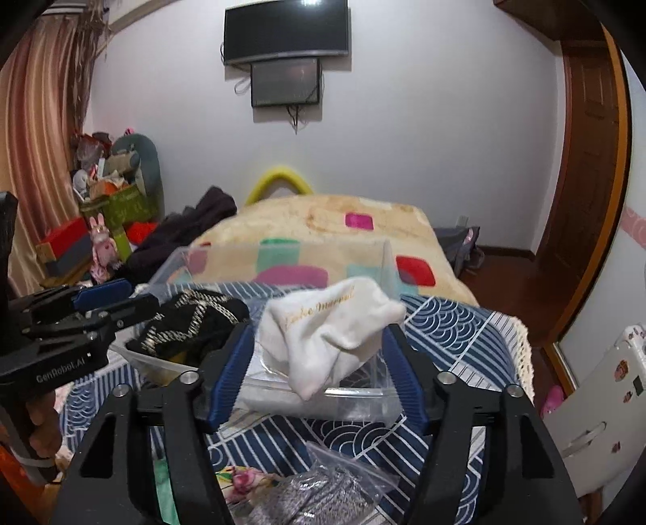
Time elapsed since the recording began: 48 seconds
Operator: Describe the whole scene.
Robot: A gripper with blue-edged black jaws reaches toward a clear plastic bin holding a white cloth and a black patterned cloth, set on a blue and white patterned cover. Behind it is a bedroom with a colourful bedspread, a wall-mounted screen and a brown door. Toys and other items are piled by striped curtains on the left.
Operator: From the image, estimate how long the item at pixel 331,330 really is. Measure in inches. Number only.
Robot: 4.1
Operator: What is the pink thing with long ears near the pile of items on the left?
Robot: It is a pink toy rabbit.
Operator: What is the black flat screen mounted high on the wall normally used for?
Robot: Watching shows and videos
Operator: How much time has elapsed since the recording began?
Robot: 48 seconds
